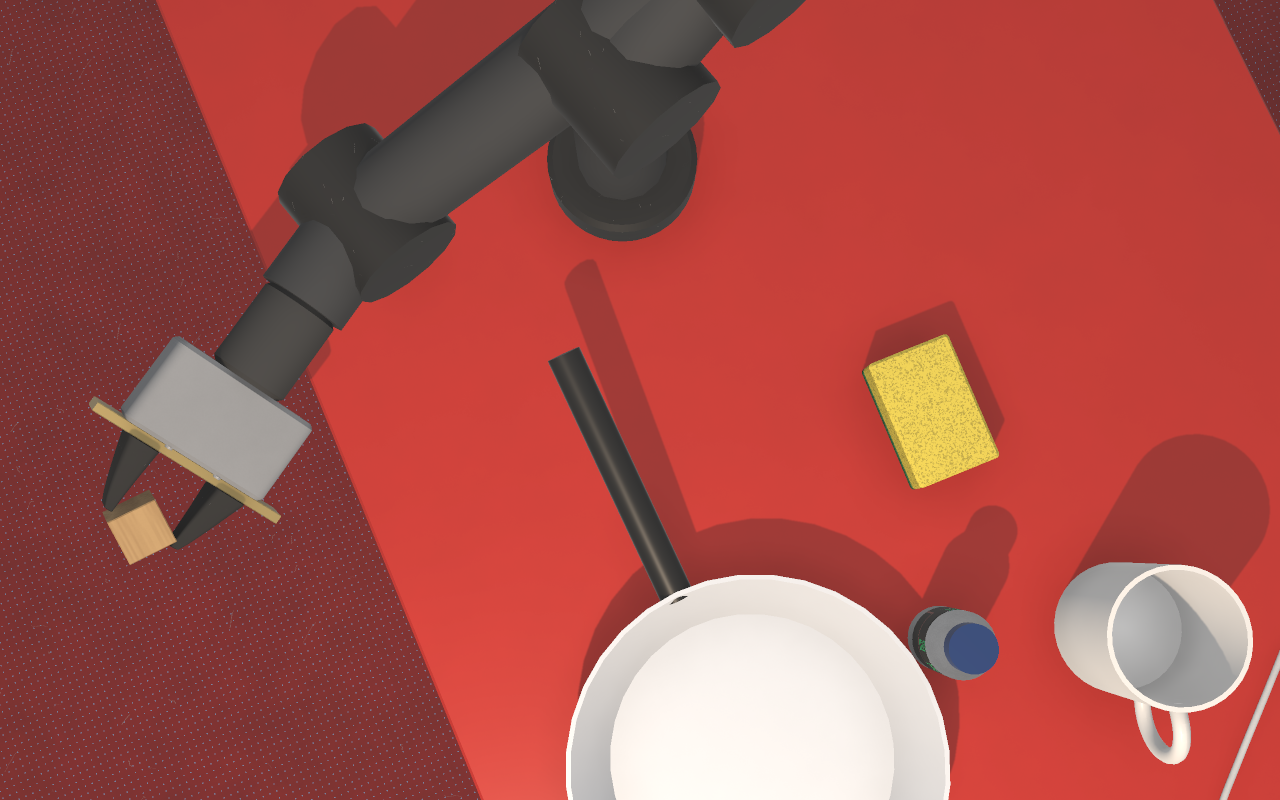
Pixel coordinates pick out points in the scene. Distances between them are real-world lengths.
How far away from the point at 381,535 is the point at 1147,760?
1.730ft

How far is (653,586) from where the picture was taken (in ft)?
2.758

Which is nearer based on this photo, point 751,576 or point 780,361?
point 751,576

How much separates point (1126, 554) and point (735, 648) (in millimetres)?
269

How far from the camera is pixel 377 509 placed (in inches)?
34.70

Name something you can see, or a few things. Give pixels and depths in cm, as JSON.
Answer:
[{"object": "bottle", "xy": [953, 642], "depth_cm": 78.4}, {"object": "sponge", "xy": [930, 412], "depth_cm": 85.8}]

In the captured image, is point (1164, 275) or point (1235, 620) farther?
point (1164, 275)

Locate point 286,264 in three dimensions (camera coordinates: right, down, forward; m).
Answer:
(-0.215, -0.082, 0.799)

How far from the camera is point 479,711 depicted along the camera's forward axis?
867mm

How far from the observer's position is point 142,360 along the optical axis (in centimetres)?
158.0

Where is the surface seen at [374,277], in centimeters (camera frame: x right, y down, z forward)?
(-16.2, -7.5, 80.3)

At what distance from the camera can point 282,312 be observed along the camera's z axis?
2.608ft

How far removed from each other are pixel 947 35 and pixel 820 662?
0.441 metres

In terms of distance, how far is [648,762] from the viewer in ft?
2.821

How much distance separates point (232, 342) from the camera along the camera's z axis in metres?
0.796

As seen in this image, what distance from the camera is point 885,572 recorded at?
877 millimetres

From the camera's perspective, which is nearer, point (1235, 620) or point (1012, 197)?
point (1235, 620)

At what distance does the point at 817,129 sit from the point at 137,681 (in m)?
1.080
